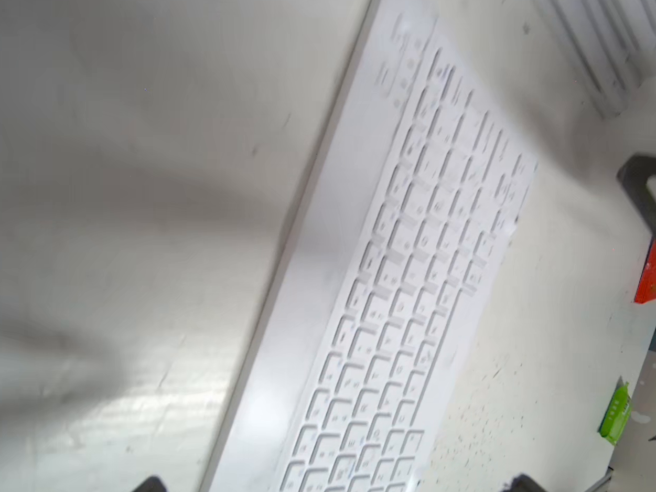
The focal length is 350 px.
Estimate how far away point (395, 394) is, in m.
0.198
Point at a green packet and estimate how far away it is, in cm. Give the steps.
Pixel: (619, 410)
Edges: (607, 440), (628, 387)
Size in pixels = √((628 - 607)² + (440 - 387)²) = 57 px
True size ≈ 7.7 cm
Depth = focal length × true size / size in pixels = 350 × 7.7 / 57 = 47.3 cm
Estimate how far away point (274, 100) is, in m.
0.122
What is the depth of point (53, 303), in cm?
9.9
